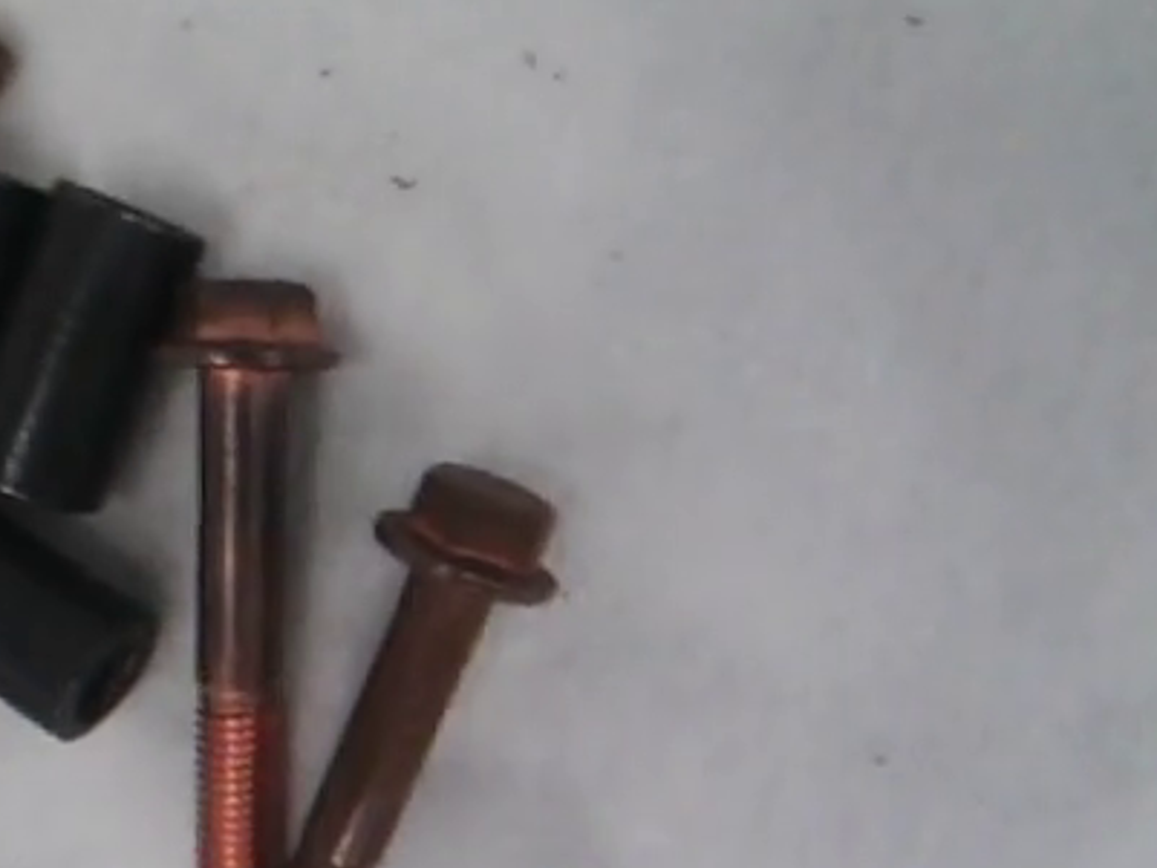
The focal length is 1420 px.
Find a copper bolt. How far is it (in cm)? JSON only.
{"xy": [255, 330], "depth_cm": 15.2}
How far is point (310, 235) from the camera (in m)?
0.162
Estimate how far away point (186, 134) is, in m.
0.164
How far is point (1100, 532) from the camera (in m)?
0.146
